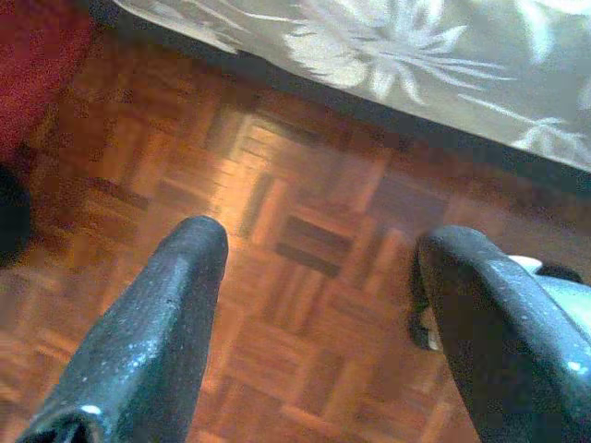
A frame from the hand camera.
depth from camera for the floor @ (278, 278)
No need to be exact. That's 677 millimeters.
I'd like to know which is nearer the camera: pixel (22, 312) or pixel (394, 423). The nearer one is pixel (394, 423).
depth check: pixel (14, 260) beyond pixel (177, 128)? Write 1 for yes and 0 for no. 1
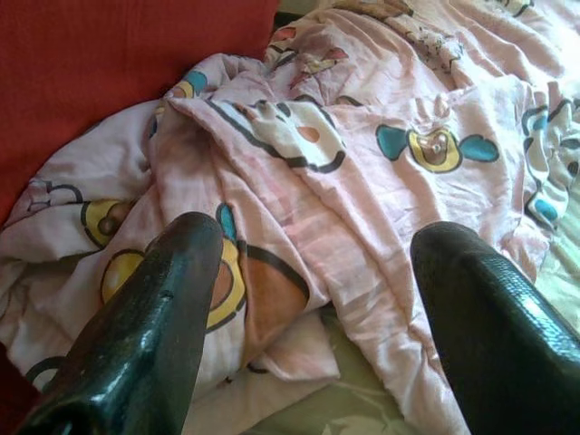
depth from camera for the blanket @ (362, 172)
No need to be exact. That's 381 millimeters.
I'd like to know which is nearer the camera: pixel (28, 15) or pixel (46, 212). The nearer one is pixel (28, 15).
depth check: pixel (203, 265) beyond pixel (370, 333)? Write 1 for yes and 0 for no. 0
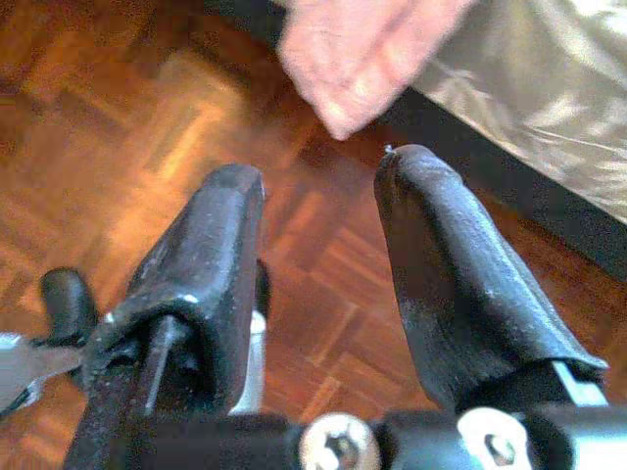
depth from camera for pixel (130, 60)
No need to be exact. That's 648 millimeters.
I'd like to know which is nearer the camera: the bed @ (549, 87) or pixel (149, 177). The nearer one is the bed @ (549, 87).
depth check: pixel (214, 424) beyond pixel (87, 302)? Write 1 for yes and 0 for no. 0
